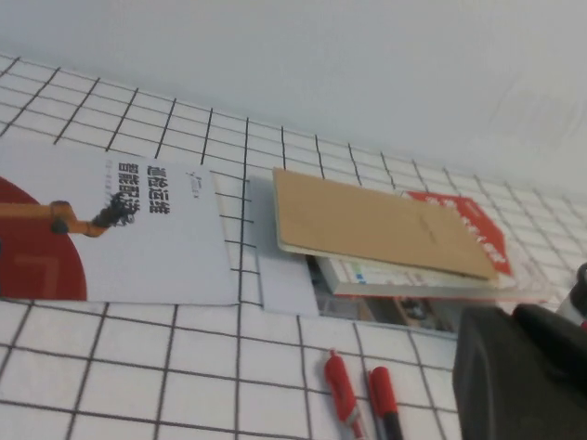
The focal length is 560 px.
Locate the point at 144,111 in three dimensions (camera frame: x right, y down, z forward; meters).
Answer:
(-0.180, -0.131, 0.684)

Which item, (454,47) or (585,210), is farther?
(585,210)

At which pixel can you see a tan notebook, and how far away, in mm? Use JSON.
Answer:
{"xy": [369, 221], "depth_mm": 559}

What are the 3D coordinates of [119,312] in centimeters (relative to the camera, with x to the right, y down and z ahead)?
(-12.4, 6.6, 40.1)

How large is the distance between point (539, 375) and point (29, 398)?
0.32 m

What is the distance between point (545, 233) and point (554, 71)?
0.699 feet

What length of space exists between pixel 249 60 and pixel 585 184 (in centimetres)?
54.0

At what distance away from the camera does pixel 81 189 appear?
0.50 m

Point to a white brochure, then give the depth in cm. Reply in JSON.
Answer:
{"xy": [136, 239], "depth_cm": 47.1}

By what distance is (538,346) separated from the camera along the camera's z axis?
94 mm

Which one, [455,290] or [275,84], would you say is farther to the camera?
[275,84]

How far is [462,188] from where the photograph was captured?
791mm

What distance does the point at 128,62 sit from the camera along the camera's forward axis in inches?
28.15

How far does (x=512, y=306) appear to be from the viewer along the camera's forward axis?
550 millimetres

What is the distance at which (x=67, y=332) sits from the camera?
1.224 feet

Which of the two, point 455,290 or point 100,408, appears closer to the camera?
point 100,408

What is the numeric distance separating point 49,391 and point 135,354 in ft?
0.19

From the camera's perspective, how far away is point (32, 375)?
1.117 feet

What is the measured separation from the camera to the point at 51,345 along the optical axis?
36.1cm
